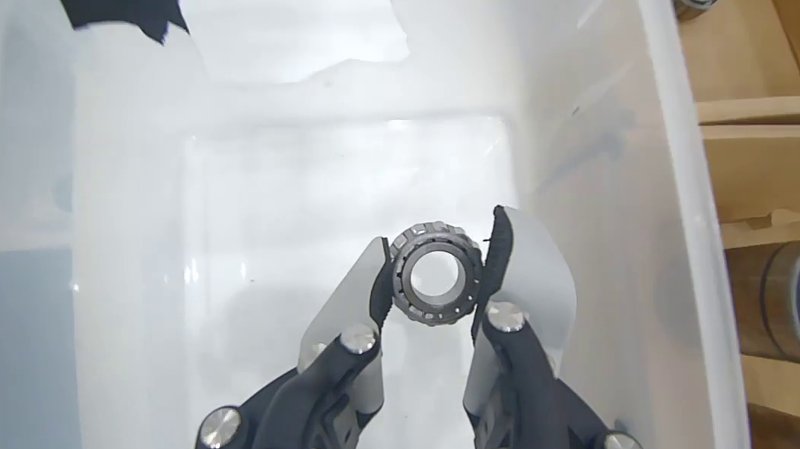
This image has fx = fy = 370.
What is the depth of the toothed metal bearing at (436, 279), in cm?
12.3
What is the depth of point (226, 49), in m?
0.128
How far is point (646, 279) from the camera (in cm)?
11.3
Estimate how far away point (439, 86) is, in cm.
16.8
